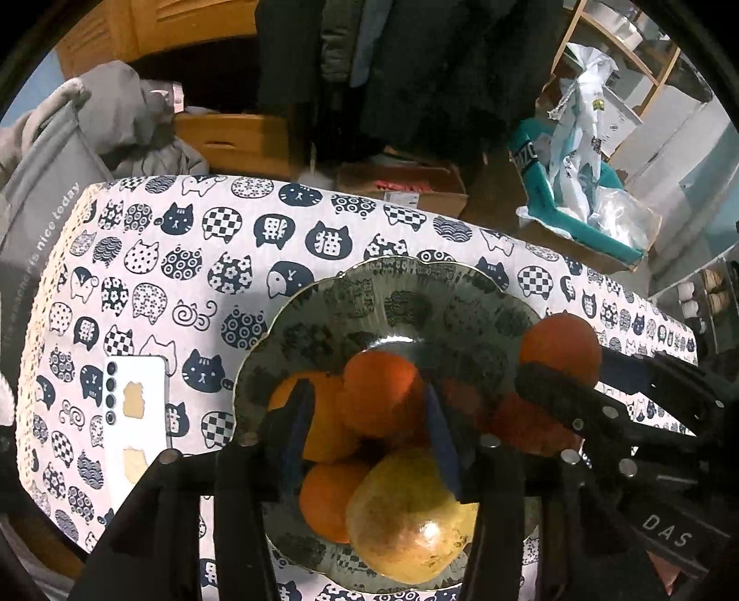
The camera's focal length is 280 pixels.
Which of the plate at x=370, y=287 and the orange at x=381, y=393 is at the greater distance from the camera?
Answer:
Seen from the camera, of the plate at x=370, y=287 and the orange at x=381, y=393 the further one is the plate.
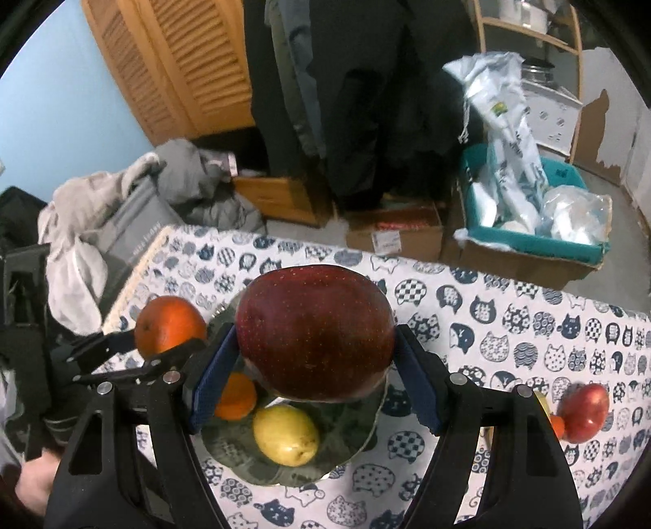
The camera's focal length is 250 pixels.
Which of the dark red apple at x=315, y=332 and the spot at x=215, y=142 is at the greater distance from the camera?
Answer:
Seen from the camera, of the dark red apple at x=315, y=332 and the spot at x=215, y=142 the further one is the spot at x=215, y=142.
